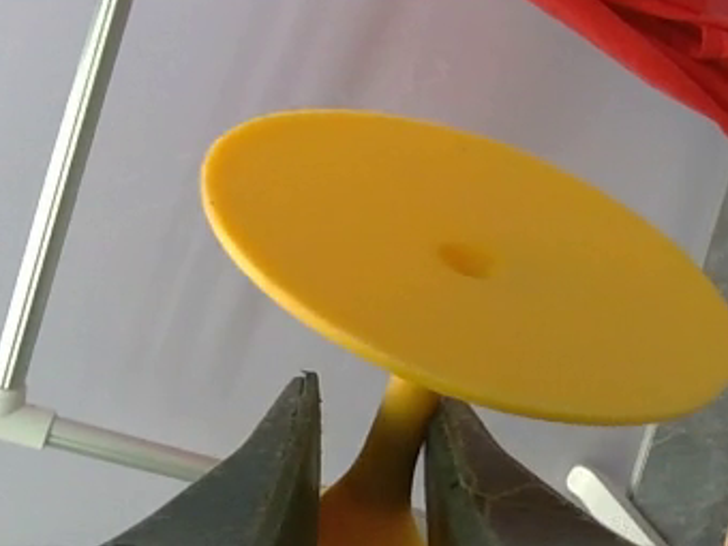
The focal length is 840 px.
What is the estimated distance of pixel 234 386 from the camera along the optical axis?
73.7 cm

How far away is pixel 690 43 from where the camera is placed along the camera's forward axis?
17.42 inches

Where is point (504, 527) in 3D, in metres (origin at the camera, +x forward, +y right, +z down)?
(0.083, 0.014, 0.026)

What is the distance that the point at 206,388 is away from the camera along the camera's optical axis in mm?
731

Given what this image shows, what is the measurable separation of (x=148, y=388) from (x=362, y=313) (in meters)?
0.655

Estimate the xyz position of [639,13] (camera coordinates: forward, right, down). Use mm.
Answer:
(434, 142, -134)

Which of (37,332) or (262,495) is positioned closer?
(262,495)

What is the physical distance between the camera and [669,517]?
0.698m

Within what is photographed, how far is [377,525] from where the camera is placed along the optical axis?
0.119m

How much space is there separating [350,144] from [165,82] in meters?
0.624

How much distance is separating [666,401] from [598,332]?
0.012 metres

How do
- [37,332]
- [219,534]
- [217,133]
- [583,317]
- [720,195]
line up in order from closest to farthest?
[219,534]
[583,317]
[37,332]
[217,133]
[720,195]

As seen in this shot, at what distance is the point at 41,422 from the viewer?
52.3 cm

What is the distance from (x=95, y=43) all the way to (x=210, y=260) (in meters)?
0.270

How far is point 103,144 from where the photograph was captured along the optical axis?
0.703m

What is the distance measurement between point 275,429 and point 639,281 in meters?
0.054

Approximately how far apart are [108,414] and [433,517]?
64.5 centimetres

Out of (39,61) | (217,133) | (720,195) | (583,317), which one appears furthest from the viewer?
(720,195)

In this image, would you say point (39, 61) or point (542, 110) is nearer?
point (39, 61)

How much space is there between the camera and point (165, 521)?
0.281ft

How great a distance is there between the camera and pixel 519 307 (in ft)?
0.342

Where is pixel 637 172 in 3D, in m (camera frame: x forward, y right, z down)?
(0.830, 0.272, -0.100)

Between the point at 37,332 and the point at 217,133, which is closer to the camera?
the point at 37,332
